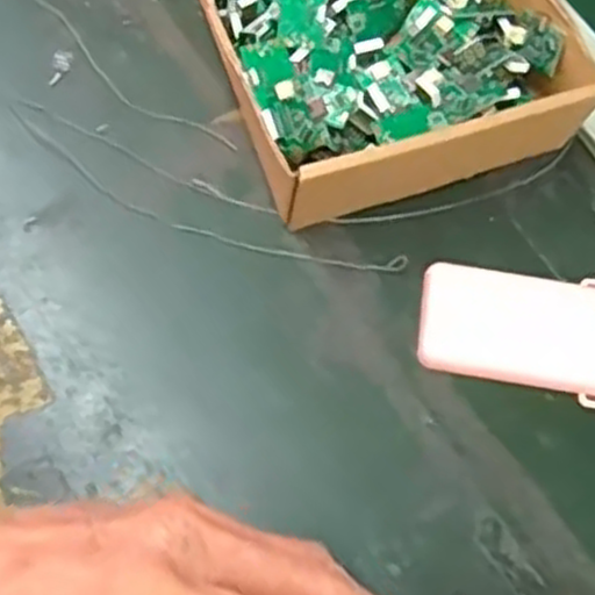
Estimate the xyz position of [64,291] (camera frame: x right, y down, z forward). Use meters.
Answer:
(-0.096, -0.003, 0.366)

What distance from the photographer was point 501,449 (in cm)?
37.1

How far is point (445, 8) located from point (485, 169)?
75 millimetres

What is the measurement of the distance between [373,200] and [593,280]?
3.89 inches

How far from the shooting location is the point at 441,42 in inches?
15.48

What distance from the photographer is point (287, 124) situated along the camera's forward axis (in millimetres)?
370

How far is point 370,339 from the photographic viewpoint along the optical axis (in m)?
0.38

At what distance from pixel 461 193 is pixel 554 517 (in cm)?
13.8

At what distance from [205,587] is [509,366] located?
174 millimetres

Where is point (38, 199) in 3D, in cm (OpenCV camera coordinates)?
(-11.2, -4.3, 37.7)

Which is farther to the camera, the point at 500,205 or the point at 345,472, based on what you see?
the point at 500,205

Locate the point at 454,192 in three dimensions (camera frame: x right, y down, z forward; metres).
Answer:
(0.070, -0.048, 0.398)

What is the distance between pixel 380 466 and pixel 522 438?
59 mm

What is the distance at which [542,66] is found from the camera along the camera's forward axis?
38.6 cm

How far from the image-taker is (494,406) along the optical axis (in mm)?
374

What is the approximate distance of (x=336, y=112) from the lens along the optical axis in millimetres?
375

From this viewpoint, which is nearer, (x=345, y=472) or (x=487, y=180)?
(x=345, y=472)

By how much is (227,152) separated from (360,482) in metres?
0.15

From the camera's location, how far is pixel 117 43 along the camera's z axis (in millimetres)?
403

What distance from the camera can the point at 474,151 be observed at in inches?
14.40
